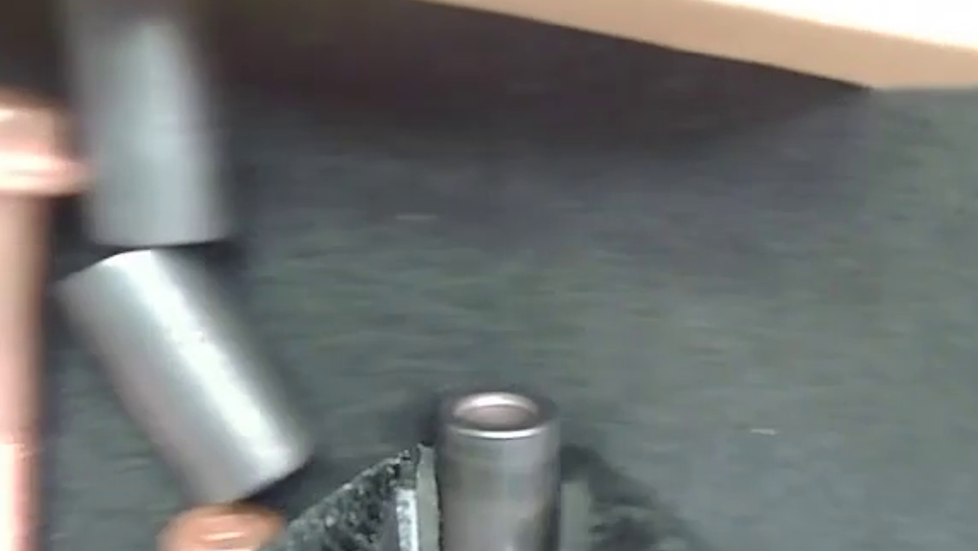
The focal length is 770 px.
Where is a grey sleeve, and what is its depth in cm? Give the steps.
Location: (496, 517)
Edges: (443, 521), (556, 521)
Apparent size = 556 - 443 = 113 px
Real size ~ 1.6 cm
Distance = focal length * real size / apparent size = 770 * 1.6 / 113 = 10.9 cm
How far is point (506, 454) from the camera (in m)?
0.103
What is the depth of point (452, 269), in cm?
11.2
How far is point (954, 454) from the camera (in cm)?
11.7
